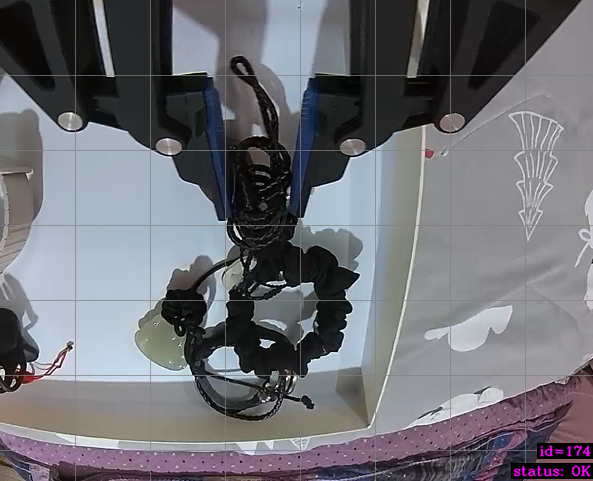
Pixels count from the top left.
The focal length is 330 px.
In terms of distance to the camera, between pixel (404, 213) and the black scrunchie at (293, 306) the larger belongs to the black scrunchie at (293, 306).
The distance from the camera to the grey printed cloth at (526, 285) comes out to 19.0 cm.
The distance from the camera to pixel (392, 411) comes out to 22.8 cm.
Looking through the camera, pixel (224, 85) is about 12.2 cm away.
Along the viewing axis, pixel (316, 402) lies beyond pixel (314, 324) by 3.1 cm.
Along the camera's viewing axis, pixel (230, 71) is 12.0 cm out.
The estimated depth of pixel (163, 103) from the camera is 6.7 cm.
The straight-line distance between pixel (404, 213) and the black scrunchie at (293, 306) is 7.7 cm.
